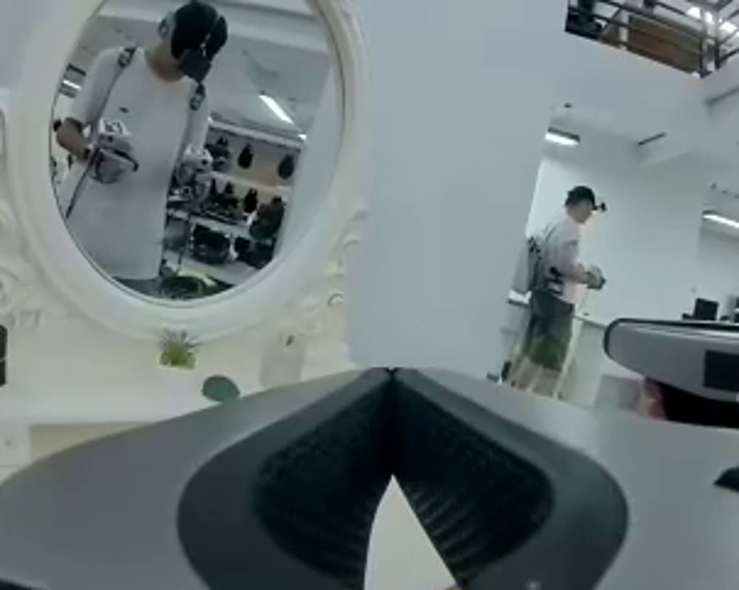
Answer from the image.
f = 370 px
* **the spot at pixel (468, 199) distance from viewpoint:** 91 centimetres
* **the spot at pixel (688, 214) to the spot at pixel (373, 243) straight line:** 429 centimetres
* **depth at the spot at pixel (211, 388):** 55 centimetres
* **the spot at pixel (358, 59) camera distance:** 56 centimetres
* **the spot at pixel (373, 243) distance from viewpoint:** 90 centimetres
